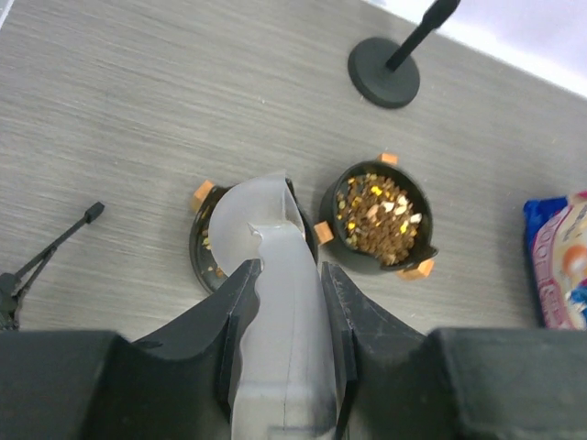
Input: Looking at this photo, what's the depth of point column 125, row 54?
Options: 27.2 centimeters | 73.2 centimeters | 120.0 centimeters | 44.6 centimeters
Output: 44.6 centimeters
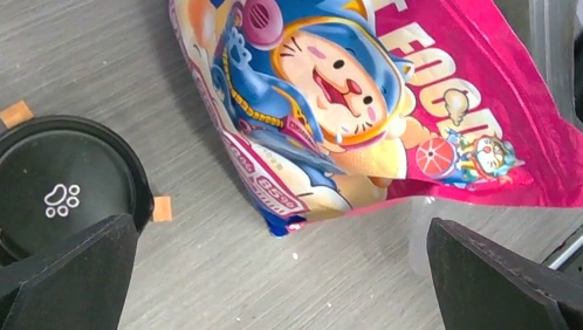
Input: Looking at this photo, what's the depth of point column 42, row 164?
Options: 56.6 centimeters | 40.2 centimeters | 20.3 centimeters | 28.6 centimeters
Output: 40.2 centimeters
